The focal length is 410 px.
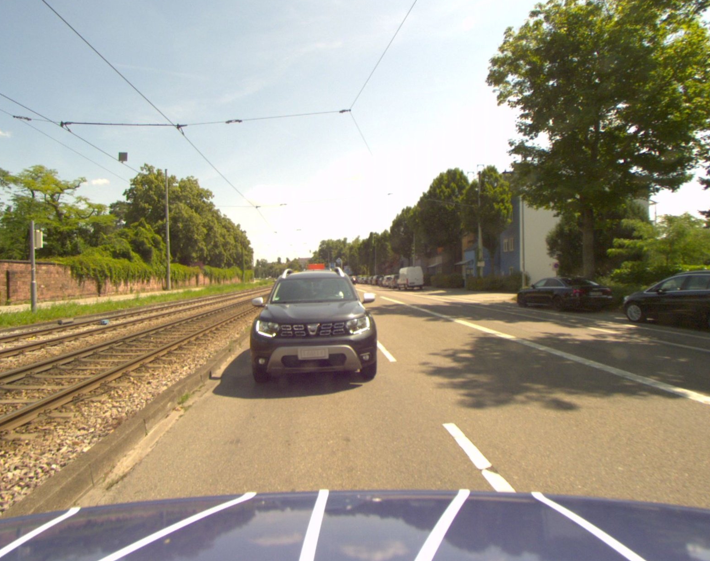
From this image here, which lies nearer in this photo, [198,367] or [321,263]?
[198,367]

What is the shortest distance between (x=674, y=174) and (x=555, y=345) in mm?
14336

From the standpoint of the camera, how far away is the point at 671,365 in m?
7.51

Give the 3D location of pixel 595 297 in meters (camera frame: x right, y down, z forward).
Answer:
(9.13, 0.68, 16.75)

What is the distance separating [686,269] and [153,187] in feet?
178

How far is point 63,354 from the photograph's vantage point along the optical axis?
28.5 ft

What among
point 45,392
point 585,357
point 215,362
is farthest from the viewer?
point 585,357

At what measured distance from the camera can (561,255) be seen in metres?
28.4

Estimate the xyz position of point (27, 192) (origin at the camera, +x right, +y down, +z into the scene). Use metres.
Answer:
(-38.75, -10.41, 46.06)

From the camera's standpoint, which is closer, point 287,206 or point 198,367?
point 198,367

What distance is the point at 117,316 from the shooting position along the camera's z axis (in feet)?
54.3

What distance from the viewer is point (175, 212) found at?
53156mm

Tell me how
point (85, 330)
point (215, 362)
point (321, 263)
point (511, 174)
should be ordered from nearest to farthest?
point (215, 362), point (85, 330), point (511, 174), point (321, 263)

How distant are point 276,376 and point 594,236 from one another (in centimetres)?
2574

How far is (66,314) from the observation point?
13882 mm

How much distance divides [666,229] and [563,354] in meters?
18.5

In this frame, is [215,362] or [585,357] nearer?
[215,362]

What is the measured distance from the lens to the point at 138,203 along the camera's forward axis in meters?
58.9

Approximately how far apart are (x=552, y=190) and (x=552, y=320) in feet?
22.6

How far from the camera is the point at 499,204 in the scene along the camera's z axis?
3685cm

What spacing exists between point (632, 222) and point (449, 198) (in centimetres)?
2401

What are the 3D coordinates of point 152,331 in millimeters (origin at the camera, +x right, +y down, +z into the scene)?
(-6294, 1593, 12295)

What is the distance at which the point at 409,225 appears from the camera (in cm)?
6209
